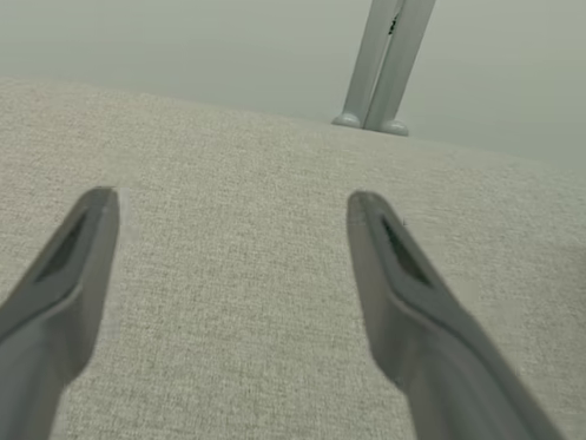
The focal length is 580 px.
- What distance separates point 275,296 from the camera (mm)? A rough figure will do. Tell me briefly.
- Roughly 271 mm.
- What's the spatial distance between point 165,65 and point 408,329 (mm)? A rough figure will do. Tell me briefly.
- That's roughly 701 mm.
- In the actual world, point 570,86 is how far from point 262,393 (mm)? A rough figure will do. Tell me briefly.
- Straight line: 704 mm.
